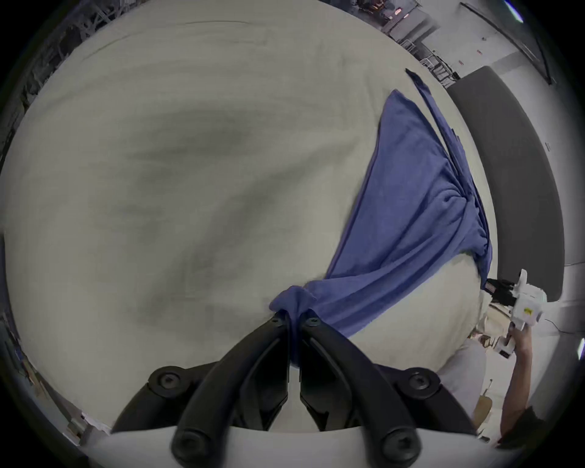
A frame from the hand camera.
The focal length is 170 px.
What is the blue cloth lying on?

The blue cloth is lying on a large cream-colored surface.

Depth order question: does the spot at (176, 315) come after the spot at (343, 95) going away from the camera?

nope

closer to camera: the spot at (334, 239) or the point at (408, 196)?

the spot at (334, 239)

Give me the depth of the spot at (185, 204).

9.0 cm

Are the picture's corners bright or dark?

The corners are dark, especially along the left side and at the top right.

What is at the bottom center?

It is a black two-fingered gripper.

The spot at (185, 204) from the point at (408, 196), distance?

19.6 cm

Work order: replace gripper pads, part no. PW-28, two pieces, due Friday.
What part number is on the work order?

PW-28

